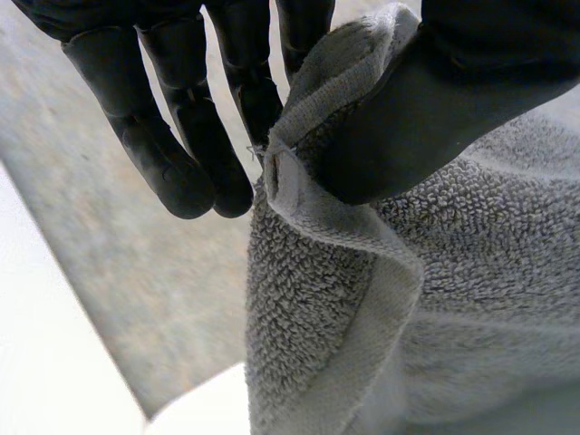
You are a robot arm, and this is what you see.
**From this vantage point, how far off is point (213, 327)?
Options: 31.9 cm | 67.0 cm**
67.0 cm

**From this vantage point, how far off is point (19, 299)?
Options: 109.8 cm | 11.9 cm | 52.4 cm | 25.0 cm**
52.4 cm

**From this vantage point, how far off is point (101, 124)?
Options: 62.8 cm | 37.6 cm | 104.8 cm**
62.8 cm

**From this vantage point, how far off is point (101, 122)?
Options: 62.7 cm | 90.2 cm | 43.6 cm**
62.7 cm

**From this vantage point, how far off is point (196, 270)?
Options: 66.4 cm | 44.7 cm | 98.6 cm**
66.4 cm

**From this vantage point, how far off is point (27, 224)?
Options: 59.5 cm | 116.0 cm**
59.5 cm

